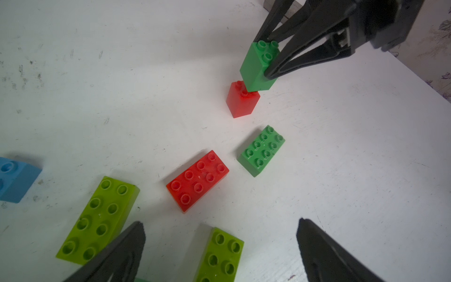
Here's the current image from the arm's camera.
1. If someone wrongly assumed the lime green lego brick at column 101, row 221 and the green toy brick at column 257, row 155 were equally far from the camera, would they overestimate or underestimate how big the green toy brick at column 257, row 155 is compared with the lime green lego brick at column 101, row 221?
Underestimate
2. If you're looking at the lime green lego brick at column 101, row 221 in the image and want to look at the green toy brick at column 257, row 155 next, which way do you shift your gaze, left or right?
Right
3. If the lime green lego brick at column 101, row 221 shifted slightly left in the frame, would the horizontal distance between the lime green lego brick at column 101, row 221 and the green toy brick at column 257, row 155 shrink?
No
